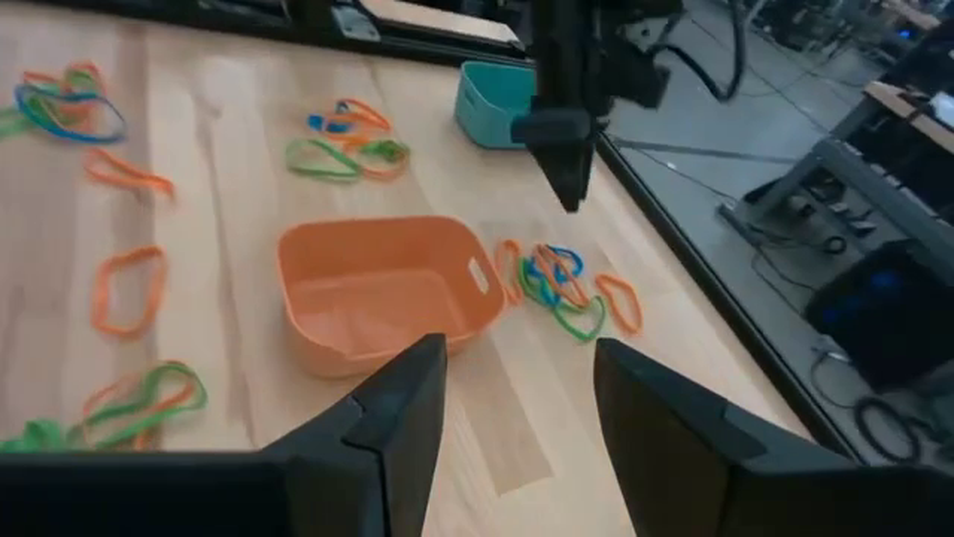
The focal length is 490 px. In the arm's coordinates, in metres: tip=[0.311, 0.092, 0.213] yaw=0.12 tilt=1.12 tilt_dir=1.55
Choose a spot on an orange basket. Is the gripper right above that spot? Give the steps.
Orange basket: pixel (385, 287)
Where the gripper would land: below the picture
Gap right in the picture ≈ -0.024 m
Gap up in the picture ≈ 0.198 m
Picture right, in the arm's axes = (cos(yaw), sin(yaw)) = (cos(0.12), sin(0.12)) = (0.993, 0.120)
Picture up, in the arm's axes = (-sin(yaw), cos(yaw)) = (-0.120, 0.993)
Move = gap right × picture right + gap up × picture up = -0.024 × (0.993, 0.120) + 0.198 × (-0.120, 0.993) = (-0.048, 0.194) m
Target = tip + move = (0.311, 0.092) + (-0.048, 0.194) = (0.263, 0.286) m
Length of the move = √((-0.048)² + 0.194²) = 0.200 m
Lined up (within 0.02 m)? 0.200 ≥ 0.02, so no
